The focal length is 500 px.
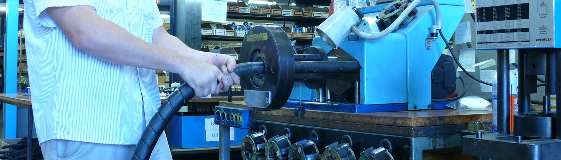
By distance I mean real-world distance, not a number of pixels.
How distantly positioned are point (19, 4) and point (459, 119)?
9.71 metres

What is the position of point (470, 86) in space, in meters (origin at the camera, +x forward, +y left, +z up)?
(2.51, -0.96, -0.03)

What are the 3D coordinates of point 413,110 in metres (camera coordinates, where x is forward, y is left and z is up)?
(1.68, -0.45, -0.10)

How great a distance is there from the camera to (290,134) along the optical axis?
1.80 metres

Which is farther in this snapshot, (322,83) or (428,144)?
(322,83)

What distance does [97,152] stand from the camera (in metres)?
1.16

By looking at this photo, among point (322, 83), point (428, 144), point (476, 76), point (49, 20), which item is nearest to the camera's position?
point (49, 20)

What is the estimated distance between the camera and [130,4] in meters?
1.24

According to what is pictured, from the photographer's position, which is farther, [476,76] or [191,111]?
[191,111]

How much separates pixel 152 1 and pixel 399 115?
76 centimetres

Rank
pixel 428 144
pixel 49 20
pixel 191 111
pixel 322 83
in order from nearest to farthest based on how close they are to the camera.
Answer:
pixel 49 20 < pixel 428 144 < pixel 322 83 < pixel 191 111

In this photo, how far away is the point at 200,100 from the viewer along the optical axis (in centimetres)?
375

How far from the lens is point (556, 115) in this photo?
116 centimetres

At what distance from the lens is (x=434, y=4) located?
1.69m

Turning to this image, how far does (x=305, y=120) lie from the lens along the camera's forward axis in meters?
1.73

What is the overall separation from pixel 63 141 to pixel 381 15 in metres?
1.07

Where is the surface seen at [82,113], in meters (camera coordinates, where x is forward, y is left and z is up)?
(1.14, 0.44, -0.08)

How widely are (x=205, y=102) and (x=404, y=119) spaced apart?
2.61 meters

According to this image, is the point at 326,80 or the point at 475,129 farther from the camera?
the point at 326,80

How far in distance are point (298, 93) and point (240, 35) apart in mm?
3196

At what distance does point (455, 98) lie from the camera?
1.79m

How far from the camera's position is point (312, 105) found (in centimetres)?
172

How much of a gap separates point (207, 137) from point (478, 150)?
2854 mm
